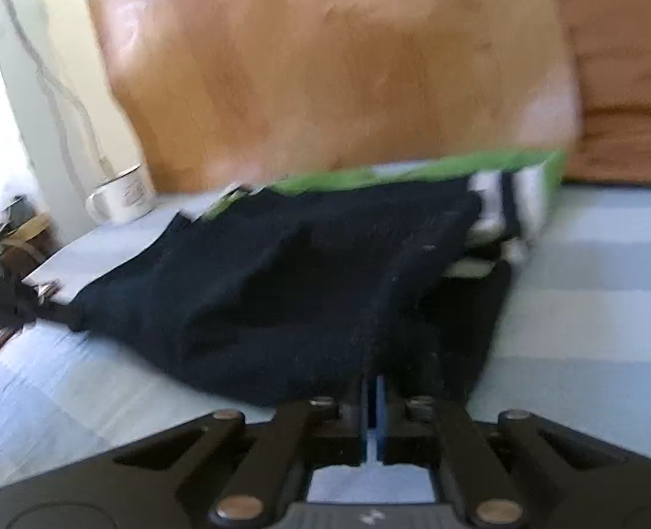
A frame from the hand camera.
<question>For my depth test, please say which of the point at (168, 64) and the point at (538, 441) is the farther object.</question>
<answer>the point at (168, 64)</answer>
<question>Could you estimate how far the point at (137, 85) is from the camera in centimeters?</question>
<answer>approx. 67.2 centimetres</answer>
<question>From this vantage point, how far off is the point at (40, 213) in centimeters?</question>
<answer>approx. 73.8 centimetres</answer>
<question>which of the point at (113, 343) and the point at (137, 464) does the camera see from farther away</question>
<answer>the point at (113, 343)</answer>
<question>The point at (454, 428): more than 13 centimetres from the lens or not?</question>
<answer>no</answer>
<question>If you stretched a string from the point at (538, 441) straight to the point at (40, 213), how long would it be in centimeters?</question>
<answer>approx. 91.7 centimetres</answer>
